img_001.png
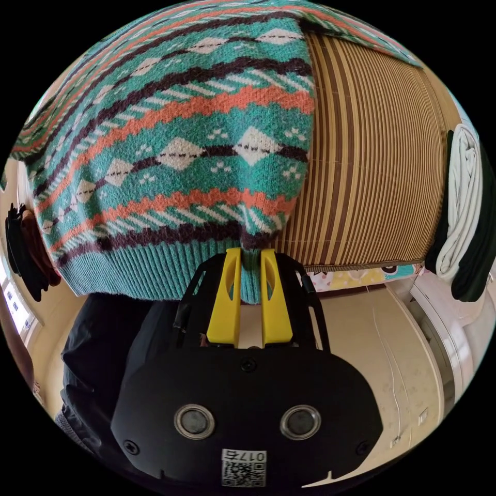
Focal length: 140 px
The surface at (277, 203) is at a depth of 4 inches.
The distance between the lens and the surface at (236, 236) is 6 inches.
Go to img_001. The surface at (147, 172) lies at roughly 4 inches from the camera.
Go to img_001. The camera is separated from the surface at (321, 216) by 6 inches.
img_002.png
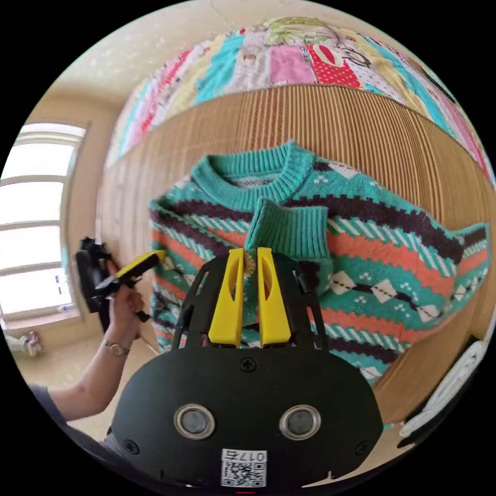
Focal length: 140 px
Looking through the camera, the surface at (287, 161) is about 6 inches away.
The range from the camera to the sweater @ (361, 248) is 5 inches.
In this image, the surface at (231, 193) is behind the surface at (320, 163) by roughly 2 inches.
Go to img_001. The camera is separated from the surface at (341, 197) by 5 inches.
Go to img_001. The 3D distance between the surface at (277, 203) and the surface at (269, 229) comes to 1 inch.
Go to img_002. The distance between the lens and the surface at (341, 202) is 5 inches.
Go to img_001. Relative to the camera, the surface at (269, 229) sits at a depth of 5 inches.
